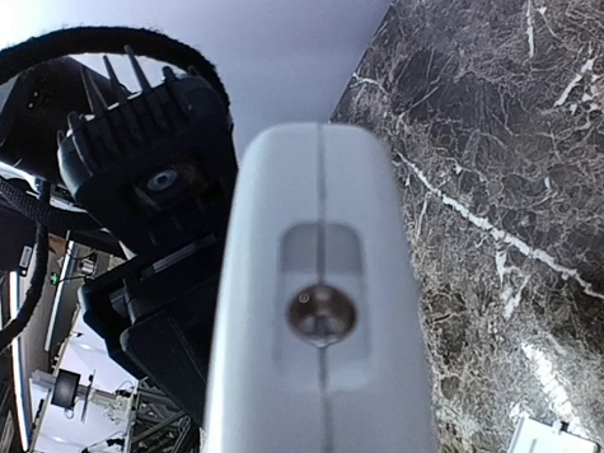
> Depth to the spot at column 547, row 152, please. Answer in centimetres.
approximately 23.1 cm
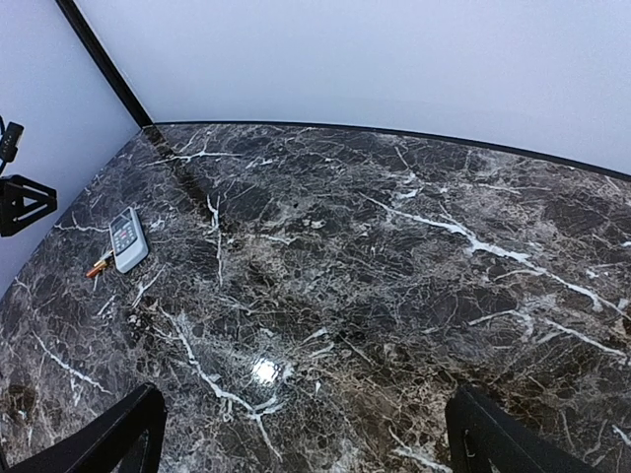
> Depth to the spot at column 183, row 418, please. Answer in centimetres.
approximately 27.6 cm
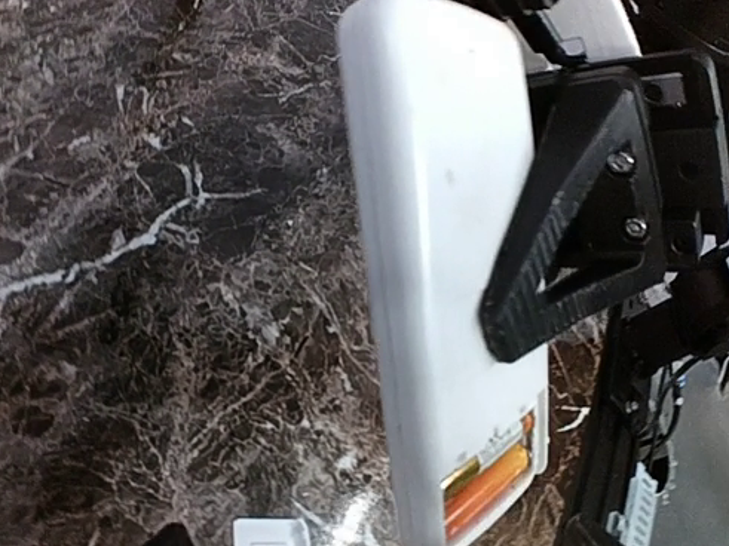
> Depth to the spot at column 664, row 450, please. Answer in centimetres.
approximately 44.5 cm
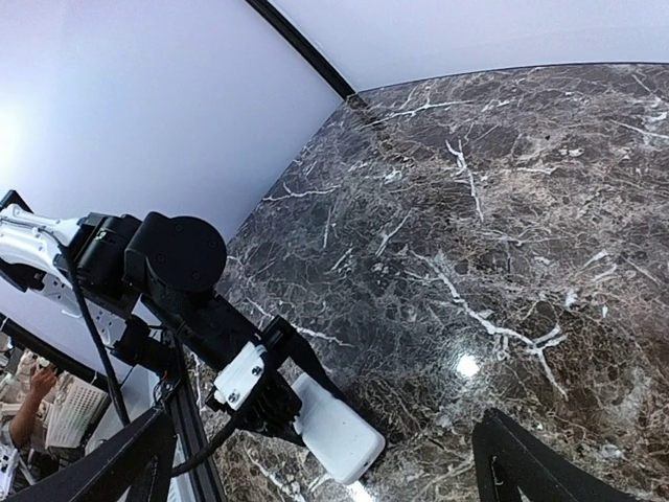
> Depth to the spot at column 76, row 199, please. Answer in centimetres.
approximately 66.8 cm
